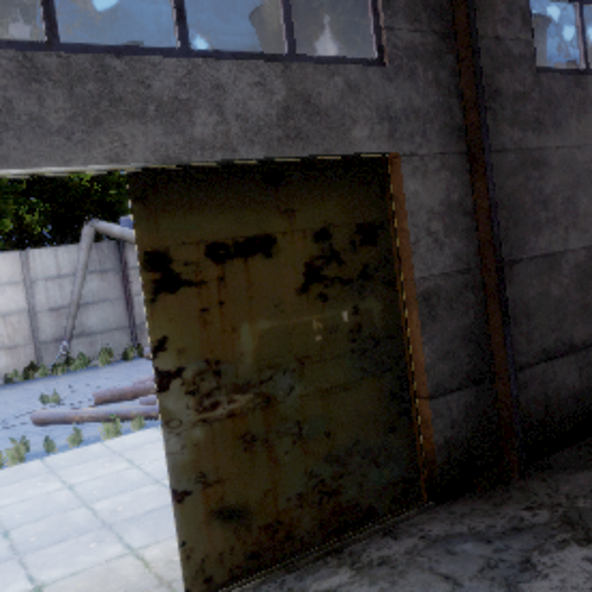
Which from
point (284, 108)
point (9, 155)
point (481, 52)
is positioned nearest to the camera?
point (9, 155)

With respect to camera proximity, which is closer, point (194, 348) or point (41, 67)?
point (41, 67)

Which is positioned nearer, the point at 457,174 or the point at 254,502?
the point at 254,502

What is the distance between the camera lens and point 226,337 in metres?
6.49

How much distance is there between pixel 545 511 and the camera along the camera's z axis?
7022 millimetres

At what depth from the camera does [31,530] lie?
9.02 m

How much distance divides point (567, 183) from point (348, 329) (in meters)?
3.79

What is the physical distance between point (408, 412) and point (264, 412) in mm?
1798

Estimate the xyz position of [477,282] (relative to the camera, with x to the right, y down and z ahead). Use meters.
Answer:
(2.13, -0.18, 7.83)

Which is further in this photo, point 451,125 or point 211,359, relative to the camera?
point 451,125

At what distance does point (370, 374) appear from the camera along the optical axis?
7334mm

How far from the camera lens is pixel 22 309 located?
70.4 feet

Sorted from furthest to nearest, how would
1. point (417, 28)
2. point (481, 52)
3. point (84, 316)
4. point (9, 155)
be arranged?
point (84, 316)
point (481, 52)
point (417, 28)
point (9, 155)

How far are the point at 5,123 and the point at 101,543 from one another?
509 cm

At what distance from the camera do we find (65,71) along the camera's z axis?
5511 mm

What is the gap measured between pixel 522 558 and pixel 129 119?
5170 mm

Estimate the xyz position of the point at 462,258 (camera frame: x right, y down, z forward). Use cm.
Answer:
(192, -44, 770)

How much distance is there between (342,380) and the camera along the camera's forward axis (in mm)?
7151

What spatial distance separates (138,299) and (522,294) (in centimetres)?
1675

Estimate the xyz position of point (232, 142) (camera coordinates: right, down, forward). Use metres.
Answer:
(-0.56, -1.41, 6.25)

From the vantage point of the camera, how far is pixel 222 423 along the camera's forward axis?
255 inches

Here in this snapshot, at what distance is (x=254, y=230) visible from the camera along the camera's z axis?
6.61m

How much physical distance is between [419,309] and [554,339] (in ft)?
7.55
